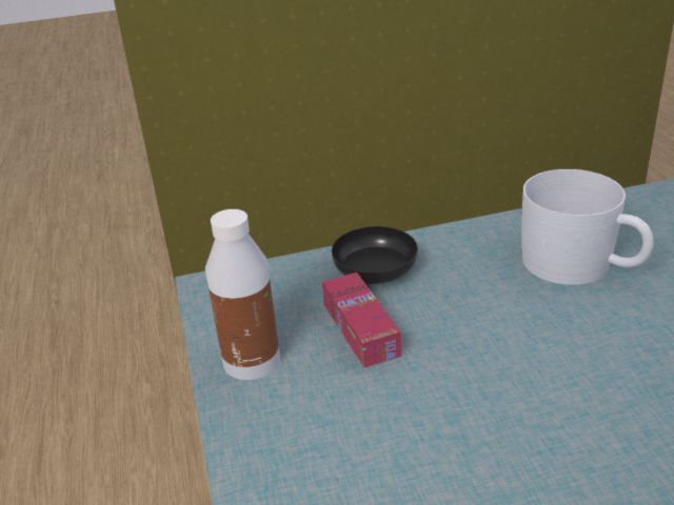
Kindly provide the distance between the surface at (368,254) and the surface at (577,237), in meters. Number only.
0.22

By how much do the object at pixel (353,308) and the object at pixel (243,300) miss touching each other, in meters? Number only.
0.06

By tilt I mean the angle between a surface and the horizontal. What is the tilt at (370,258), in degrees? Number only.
0

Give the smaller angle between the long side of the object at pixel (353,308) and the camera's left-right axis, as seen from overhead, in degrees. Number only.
69

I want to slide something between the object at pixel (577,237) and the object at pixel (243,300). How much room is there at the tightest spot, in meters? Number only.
0.28

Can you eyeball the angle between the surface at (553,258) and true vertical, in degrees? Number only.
4

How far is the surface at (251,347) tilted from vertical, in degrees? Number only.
0

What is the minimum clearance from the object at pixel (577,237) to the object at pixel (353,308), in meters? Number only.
0.18

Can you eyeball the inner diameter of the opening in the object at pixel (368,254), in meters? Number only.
0.09

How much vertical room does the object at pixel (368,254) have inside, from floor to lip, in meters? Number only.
0.02

